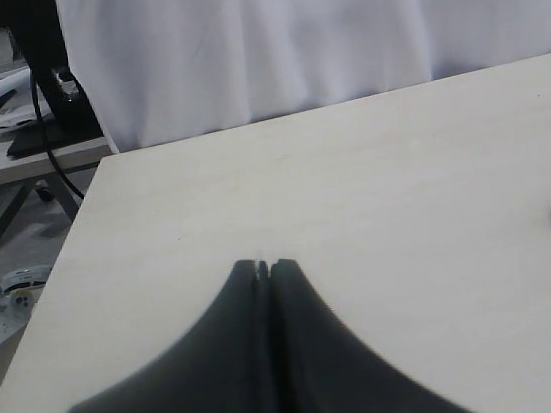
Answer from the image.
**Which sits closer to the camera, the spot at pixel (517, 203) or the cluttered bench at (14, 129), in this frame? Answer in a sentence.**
When the spot at pixel (517, 203) and the cluttered bench at (14, 129) are compared by distance to the camera, the closer is the spot at pixel (517, 203).

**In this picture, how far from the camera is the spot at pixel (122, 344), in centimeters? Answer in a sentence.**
The distance from the camera to the spot at pixel (122, 344) is 41.6 centimeters.

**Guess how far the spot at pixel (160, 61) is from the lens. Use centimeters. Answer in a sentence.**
From the lens, the spot at pixel (160, 61) is about 66.9 centimeters away.

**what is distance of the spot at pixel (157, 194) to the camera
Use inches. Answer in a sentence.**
The range from the camera to the spot at pixel (157, 194) is 24.1 inches.

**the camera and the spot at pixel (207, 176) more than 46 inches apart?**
No.

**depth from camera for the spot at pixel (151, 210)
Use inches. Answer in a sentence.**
Looking through the camera, the spot at pixel (151, 210) is about 23.0 inches away.

